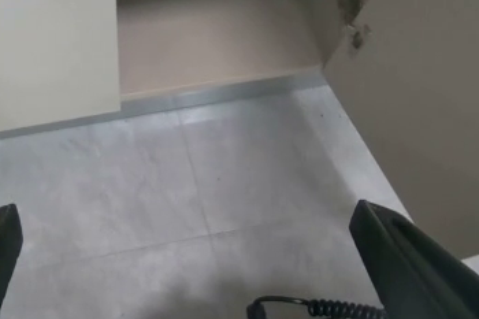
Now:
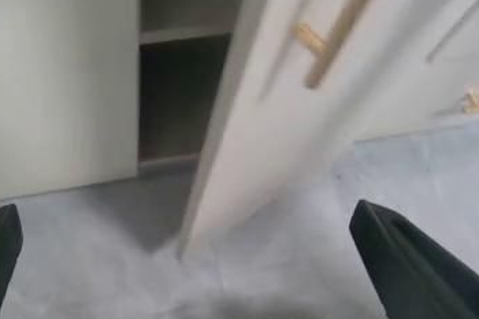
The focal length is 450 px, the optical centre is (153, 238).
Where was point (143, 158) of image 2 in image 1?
[125, 91]
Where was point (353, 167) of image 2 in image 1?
[336, 107]
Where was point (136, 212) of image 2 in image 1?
[120, 152]
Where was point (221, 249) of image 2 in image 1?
[204, 187]
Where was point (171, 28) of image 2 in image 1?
out of view
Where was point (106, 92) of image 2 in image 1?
[83, 11]
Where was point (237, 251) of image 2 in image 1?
[220, 188]
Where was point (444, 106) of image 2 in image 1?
hidden
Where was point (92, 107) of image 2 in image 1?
[70, 28]
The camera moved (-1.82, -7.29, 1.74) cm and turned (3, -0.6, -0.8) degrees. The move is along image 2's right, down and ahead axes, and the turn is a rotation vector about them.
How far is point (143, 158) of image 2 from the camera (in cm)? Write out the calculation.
Same point in image 1: (125, 91)
Lens distortion: small
Corrected for the turn = (125, 91) rotated by (-3, 0.6, 0.8) degrees = (132, 116)
Parallax in y = 116 - 158 = -42 px
Pixels from centre = 116 - 238 = -122 px
Depth = (focal length * move down - pixels from centre * move ahead) / parallax = (450 * (-7.29) - (-122) * 1.74) / (-42) = (-3280.5 - (-212.28)) / (-42) = -3068.22 / (-42) = 73.1 cm
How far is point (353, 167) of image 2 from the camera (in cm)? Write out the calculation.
Same point in image 1: (336, 107)
Lens distortion: small
Corrected for the turn = (336, 107) rotated by (-3, 0.6, 0.8) degrees = (341, 134)
Parallax in y = 134 - 167 = -33 px
Pixels from centre = 134 - 238 = -104 px
Depth = (focal length * move down - pixels from centre * move ahead) / parallax = (450 * (-7.29) - (-104) * 1.74) / (-33) = (-3280.5 - (-180.96)) / (-33) = -3099.54 / (-33) = 93.9 cm
